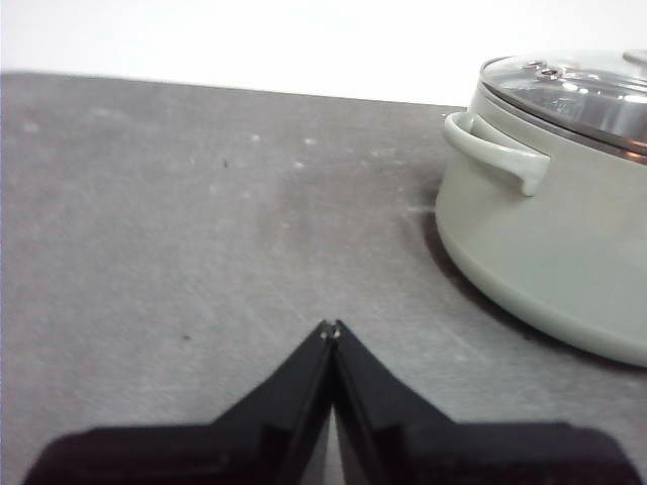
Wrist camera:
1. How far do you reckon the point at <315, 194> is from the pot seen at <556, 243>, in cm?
Roughly 23.4 centimeters
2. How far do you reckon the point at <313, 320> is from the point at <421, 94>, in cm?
Roughly 56.1 centimeters
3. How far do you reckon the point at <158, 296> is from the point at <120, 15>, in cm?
Roughly 51.9 centimeters
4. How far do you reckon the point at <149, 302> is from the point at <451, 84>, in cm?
Roughly 62.4 centimeters
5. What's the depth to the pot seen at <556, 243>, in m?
Roughly 0.261 meters
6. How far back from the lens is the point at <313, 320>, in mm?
Roughly 297 millimeters
